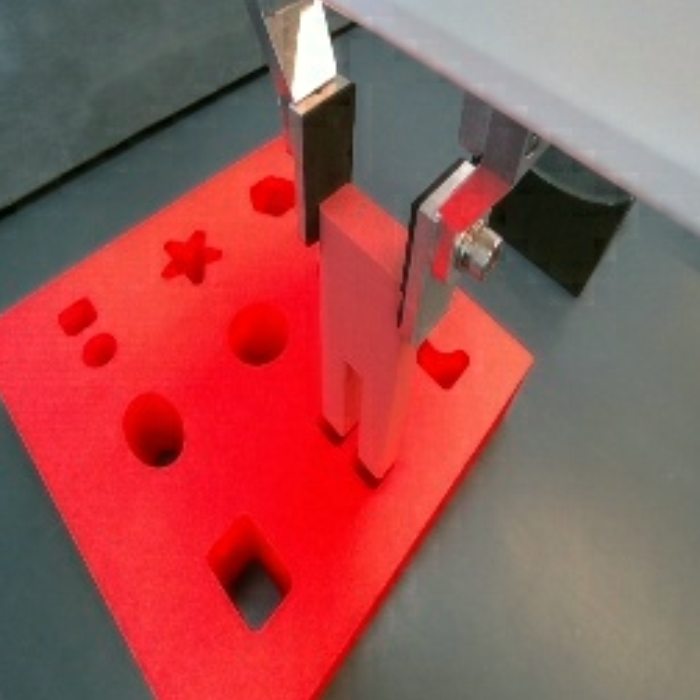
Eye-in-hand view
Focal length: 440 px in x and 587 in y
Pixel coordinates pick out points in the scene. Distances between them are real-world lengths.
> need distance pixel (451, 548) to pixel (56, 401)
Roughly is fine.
In the real scene, pixel (451, 548) and pixel (56, 401) are separated by 22 cm, point to point.
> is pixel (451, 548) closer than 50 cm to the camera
yep
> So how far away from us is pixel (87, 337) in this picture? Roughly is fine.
By my estimate, pixel (87, 337) is 24 cm from the camera.
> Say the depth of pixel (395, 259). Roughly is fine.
Seen from the camera, pixel (395, 259) lies at a depth of 14 cm.
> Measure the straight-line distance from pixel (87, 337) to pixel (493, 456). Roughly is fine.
Pixel (493, 456) lies at a distance from pixel (87, 337) of about 25 cm.
